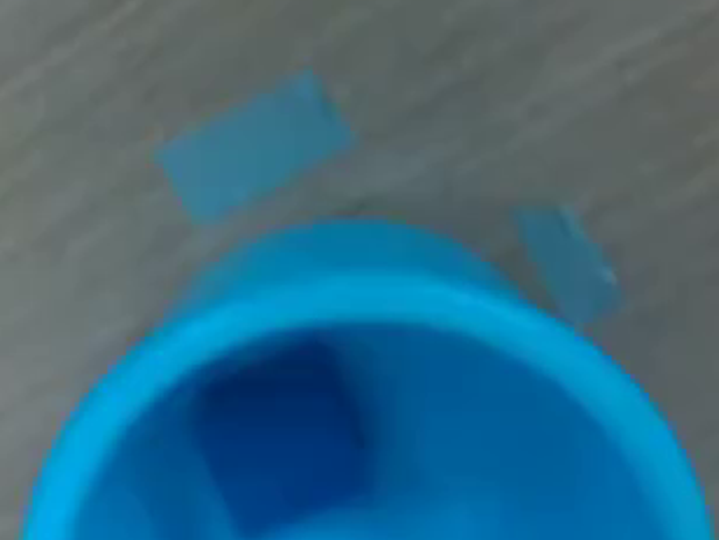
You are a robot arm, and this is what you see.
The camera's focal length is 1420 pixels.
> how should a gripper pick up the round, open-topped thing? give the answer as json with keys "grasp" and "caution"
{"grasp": "pinch the rim with one finger inside and one outside", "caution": "grip gently and keep it upright so it doesn't tip"}
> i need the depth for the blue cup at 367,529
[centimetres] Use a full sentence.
The blue cup at 367,529 sits 27.8 cm from the camera.
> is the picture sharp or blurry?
pretty blurry
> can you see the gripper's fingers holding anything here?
no gripper fingers are clearly visible, so i can't see it holding anything.
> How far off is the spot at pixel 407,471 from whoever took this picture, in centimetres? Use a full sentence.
Measured from the camera, the spot at pixel 407,471 is 27.5 cm away.
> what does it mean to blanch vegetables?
boil briefly, then chill in ice water
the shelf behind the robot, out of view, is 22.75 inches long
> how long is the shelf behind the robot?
22.75 inches
